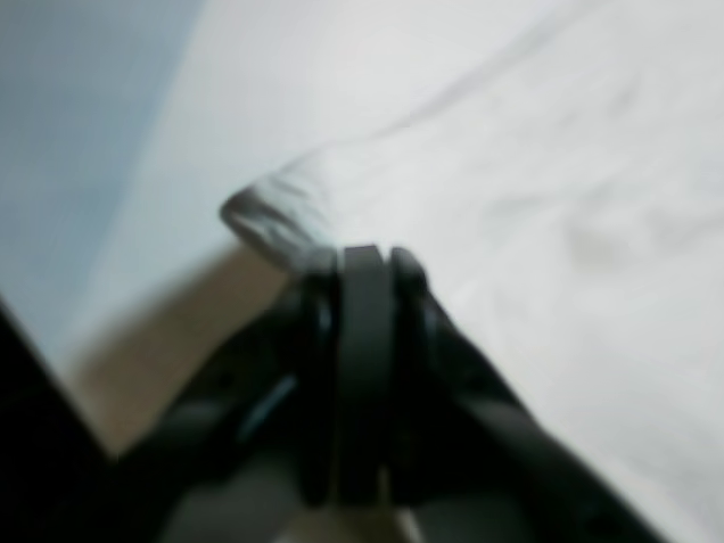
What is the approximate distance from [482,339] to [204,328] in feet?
0.294

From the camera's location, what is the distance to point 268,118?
22.3 cm

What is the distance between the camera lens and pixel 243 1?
0.243 meters

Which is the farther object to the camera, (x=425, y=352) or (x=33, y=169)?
(x=33, y=169)

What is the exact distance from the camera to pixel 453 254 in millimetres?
215

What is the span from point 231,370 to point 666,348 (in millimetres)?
182

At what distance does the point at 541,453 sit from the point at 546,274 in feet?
0.514

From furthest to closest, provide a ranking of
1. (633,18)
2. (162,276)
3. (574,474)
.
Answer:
(633,18)
(162,276)
(574,474)

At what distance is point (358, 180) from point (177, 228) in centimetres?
6.4

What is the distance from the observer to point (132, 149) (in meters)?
0.208

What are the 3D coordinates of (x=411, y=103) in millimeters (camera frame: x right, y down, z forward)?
(18, -62, 238)

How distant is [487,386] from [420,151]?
15.8cm

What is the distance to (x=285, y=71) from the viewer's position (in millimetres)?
233

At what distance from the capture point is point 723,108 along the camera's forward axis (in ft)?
0.881

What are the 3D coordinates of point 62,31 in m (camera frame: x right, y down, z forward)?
(-0.106, -0.084, 0.222)

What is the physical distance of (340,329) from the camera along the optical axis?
9.9 centimetres

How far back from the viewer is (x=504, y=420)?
0.247ft

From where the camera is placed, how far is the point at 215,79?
22.6 cm

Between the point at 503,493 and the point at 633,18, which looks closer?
the point at 503,493

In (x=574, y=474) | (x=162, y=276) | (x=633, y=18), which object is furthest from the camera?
(x=633, y=18)

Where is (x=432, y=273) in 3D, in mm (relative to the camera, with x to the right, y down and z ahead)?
(23, 1, 211)

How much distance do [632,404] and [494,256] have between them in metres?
0.067
